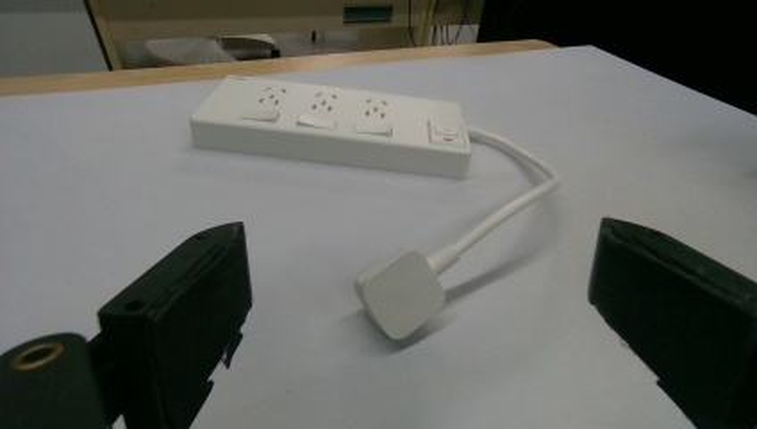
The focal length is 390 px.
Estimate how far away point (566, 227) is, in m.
0.278
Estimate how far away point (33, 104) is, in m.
0.323
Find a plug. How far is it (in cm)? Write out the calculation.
Location: (399, 286)
Edge pixels: (368, 315), (434, 271)
Size in pixels = sqrt((434 - 368)**2 + (315 - 271)**2) = 79 px
Physical size ~ 3.8 cm
Distance from the camera = focal length * physical size / size in pixels = 390 * 3.8 / 79 = 18.8 cm
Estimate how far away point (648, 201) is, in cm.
31.6
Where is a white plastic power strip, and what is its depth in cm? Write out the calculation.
Location: (263, 117)
Edge pixels: (198, 109), (469, 142)
Size in pixels = sqrt((469 - 198)**2 + (142 - 109)**2) = 273 px
Physical size ~ 21.1 cm
Distance from the camera = focal length * physical size / size in pixels = 390 * 21.1 / 273 = 30.1 cm
